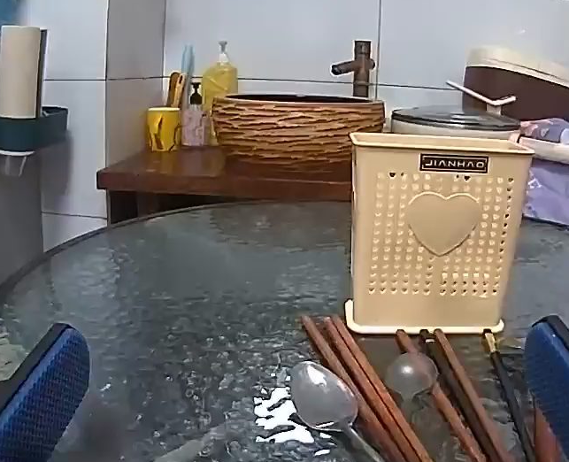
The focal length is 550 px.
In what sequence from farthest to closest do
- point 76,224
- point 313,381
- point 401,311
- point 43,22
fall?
point 76,224, point 43,22, point 401,311, point 313,381

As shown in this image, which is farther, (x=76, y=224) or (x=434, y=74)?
(x=434, y=74)

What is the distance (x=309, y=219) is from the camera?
0.775 meters

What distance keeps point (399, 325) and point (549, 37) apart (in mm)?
1277

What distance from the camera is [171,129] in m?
1.319

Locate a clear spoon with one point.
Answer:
[409, 374]

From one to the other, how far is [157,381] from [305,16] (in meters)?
1.234

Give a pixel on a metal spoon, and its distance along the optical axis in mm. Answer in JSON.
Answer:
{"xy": [336, 414], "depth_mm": 313}

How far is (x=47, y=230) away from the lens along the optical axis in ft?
3.839

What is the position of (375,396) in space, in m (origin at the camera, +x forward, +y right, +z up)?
(0.332, 0.057, -0.107)

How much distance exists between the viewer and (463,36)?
4.466 ft

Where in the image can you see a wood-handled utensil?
(544, 445)

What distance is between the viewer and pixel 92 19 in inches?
40.60

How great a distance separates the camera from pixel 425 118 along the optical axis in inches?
41.44

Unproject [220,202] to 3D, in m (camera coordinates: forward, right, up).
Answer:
(1.083, -0.127, 0.056)

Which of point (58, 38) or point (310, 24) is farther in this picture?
point (310, 24)

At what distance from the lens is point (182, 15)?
1399 millimetres

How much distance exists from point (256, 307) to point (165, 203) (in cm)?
65.8

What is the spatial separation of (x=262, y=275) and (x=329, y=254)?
0.108 m

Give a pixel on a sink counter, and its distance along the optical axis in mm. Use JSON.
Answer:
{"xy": [221, 175], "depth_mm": 1060}

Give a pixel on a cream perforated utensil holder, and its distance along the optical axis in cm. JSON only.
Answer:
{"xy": [438, 237], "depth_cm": 40.6}

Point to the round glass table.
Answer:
[177, 281]

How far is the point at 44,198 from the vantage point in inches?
45.22
